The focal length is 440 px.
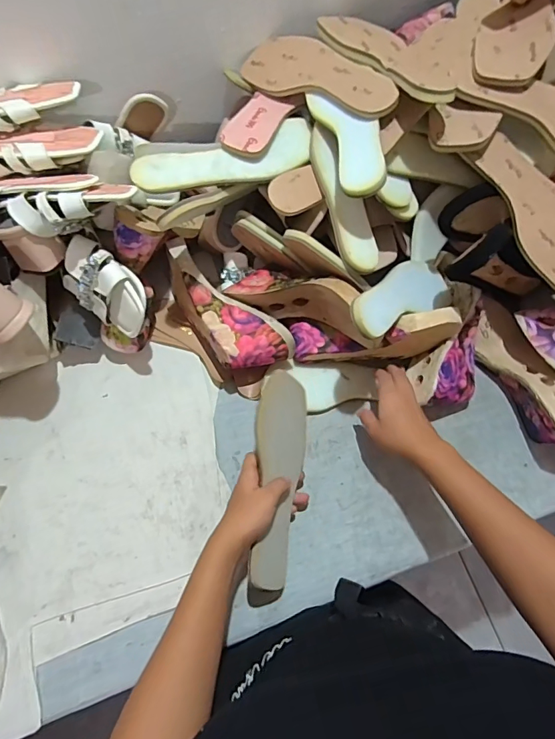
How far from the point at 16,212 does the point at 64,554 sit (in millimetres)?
394

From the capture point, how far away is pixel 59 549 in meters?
0.53

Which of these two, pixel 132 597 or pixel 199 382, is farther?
pixel 199 382

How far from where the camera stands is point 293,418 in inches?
21.47

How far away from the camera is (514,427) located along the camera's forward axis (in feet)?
2.01

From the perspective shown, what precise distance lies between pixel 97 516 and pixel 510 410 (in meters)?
0.57

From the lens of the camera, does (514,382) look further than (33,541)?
Yes

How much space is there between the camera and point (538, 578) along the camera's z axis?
368 millimetres

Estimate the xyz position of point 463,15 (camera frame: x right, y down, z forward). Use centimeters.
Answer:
(24.1, -45.9, 57.5)

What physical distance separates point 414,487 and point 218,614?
0.28m

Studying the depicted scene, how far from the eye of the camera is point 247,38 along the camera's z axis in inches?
23.73

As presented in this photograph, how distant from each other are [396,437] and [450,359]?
0.14 m

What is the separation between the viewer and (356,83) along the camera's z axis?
1.742 feet

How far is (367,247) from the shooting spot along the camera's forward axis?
52.2 centimetres

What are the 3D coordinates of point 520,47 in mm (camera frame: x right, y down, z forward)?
(278, -369, 509)

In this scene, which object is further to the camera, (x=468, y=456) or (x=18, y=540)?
(x=468, y=456)

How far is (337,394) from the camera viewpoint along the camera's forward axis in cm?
62.0

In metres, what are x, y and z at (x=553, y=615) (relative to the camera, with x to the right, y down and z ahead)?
(0.218, 0.194, 0.351)

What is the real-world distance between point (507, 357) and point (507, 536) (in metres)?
0.30

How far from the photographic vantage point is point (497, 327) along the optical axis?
2.118 feet

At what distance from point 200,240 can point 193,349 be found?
0.574 feet
